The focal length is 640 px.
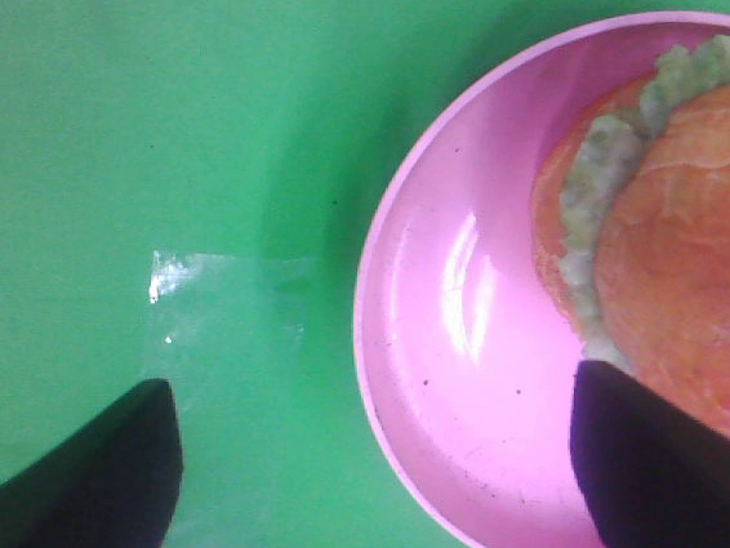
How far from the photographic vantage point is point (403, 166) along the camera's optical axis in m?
0.201

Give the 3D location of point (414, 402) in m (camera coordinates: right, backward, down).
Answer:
(0.019, -0.248, 0.049)

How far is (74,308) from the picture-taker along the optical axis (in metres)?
0.235

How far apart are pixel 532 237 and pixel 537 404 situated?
2.68 inches

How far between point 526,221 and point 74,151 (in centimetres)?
16.1

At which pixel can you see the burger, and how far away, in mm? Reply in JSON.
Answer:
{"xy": [690, 272], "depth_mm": 152}

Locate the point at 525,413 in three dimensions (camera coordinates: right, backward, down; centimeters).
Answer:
(6.4, -25.9, 5.5)

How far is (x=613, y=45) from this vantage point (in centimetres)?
21.1

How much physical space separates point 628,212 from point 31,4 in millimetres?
191

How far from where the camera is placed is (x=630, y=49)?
21.2cm

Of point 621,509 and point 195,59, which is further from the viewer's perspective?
point 195,59

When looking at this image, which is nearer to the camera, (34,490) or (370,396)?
(34,490)

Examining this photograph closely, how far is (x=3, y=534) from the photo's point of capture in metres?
0.070

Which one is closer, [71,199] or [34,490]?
[34,490]

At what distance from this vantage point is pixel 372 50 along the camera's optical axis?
21.7 cm

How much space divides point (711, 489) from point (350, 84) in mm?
175

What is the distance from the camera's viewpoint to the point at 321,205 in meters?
0.232

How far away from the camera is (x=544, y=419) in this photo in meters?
0.261

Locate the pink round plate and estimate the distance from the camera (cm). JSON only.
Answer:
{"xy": [464, 350], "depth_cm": 24.9}
